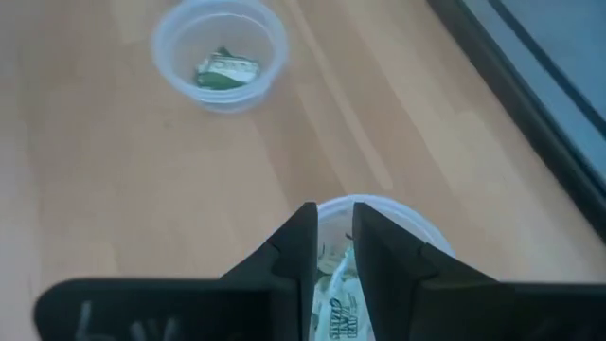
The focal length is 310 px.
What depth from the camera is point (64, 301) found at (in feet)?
0.11

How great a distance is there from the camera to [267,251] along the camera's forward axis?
0.07 metres

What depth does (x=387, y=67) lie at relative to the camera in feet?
1.04

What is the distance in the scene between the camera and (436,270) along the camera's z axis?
61mm

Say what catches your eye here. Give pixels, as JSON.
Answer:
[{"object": "tall cup", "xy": [417, 227]}, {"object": "clear short cup", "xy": [220, 55]}]

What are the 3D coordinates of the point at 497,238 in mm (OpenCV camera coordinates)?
(169, 59, 261)

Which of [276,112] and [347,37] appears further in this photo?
[347,37]

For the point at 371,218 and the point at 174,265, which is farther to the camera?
the point at 174,265

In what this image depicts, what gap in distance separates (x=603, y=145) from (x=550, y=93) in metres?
0.07

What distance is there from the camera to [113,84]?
286 millimetres

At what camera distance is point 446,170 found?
0.920ft

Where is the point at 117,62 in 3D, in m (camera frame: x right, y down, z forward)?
(-0.177, -0.104, 0.295)

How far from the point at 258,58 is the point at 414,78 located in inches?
6.25

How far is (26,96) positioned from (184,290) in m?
0.34

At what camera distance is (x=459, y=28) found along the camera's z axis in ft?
1.09

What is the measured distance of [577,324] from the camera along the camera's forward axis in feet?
0.11

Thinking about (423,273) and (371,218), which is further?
(371,218)

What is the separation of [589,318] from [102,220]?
282mm
